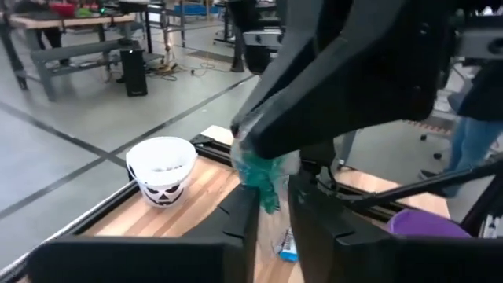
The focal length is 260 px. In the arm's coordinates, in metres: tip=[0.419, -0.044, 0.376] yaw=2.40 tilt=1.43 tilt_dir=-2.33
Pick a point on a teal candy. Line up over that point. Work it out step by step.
Teal candy: pixel (263, 174)
Spot straight below the gripper: (276, 187)
Gap right in the picture ~ -0.008 m
Gap up in the picture ~ -0.011 m, ignoring height (the point only appears above the landing spot because of the viewpoint)
Picture right, in the arm's axes = (cos(yaw), sin(yaw)) = (cos(2.40), sin(2.40)) = (-0.737, 0.675)
Picture up, in the arm's axes = (-sin(yaw), cos(yaw)) = (-0.675, -0.737)
Move = gap right * picture right + gap up * picture up = -0.008 * (-0.737, 0.675) + (-0.011) * (-0.675, -0.737) = (0.013, 0.003) m
New position = tip + move = (0.419, -0.044) + (0.013, 0.003) = (0.432, -0.041) m
Length of the move = sqrt(0.013**2 + 0.003**2) = 0.013 m
Lined up to begin with (within 0.02 m)? 0.013 < 0.02, so yes
